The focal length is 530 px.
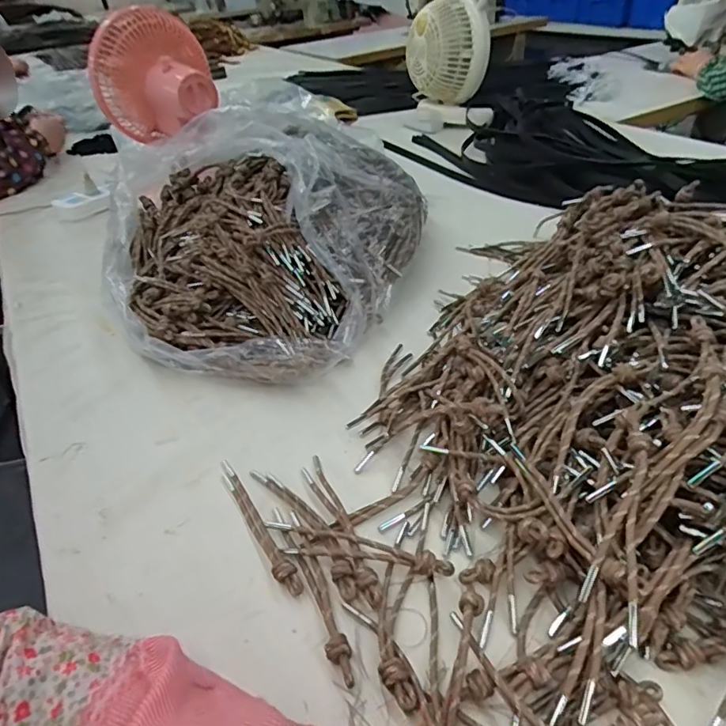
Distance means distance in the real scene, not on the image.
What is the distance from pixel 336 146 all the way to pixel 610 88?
1.084 m

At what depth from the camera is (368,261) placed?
66.5 cm

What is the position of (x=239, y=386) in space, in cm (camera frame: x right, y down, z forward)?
(-13.4, 2.5, 57.0)

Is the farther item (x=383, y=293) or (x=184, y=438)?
(x=383, y=293)

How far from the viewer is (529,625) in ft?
1.174

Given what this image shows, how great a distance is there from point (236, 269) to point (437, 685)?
1.526 ft

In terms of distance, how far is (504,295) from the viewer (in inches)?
25.24

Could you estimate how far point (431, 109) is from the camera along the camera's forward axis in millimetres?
1319

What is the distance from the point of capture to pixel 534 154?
3.204ft

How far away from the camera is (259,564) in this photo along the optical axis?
15.76 inches

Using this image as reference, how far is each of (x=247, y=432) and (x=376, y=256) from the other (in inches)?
11.37

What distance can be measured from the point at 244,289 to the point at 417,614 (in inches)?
15.56

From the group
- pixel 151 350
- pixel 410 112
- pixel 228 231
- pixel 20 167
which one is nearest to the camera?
pixel 151 350

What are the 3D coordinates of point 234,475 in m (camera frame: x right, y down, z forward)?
(-0.116, 0.102, 0.477)

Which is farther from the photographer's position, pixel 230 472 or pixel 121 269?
pixel 121 269

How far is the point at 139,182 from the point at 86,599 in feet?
1.947

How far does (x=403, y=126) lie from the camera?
1.342 metres

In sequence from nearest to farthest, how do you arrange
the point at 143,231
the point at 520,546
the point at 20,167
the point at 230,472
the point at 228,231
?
1. the point at 520,546
2. the point at 230,472
3. the point at 228,231
4. the point at 143,231
5. the point at 20,167

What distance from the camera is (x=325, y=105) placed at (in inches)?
46.85

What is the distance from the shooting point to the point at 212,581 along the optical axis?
39.7 cm

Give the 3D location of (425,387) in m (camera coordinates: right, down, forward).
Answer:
(0.063, 0.024, 0.529)

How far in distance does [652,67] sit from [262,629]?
6.491ft
